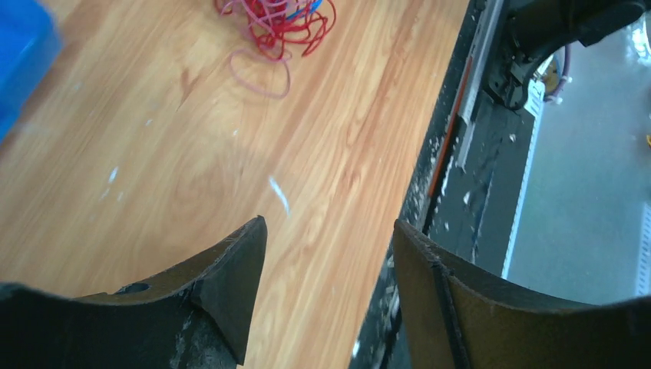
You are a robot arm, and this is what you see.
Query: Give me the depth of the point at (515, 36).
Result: 39.1 cm.
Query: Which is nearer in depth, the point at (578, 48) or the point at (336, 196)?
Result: The point at (336, 196).
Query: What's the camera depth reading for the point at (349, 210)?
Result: 27.8 cm.
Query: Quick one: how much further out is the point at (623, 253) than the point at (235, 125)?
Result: 28.8 cm.
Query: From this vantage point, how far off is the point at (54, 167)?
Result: 18.3 cm.
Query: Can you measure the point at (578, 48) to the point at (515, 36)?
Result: 19.5 cm.
